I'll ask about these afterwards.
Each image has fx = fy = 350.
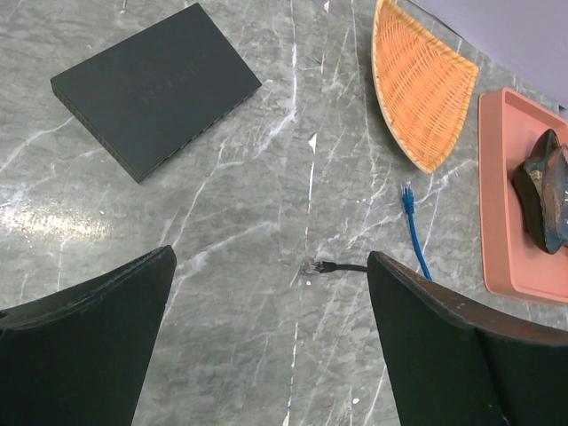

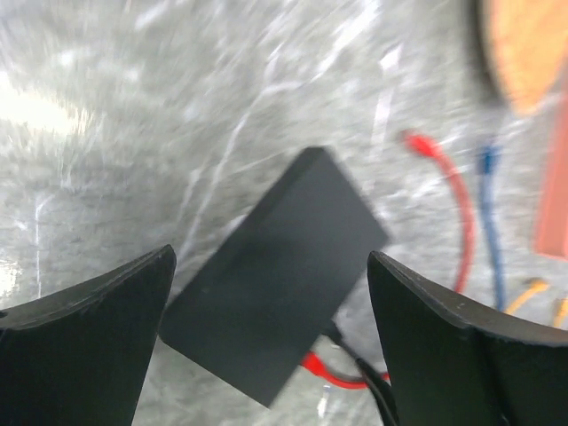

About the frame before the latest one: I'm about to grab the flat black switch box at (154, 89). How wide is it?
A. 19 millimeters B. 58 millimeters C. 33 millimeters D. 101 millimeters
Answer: D. 101 millimeters
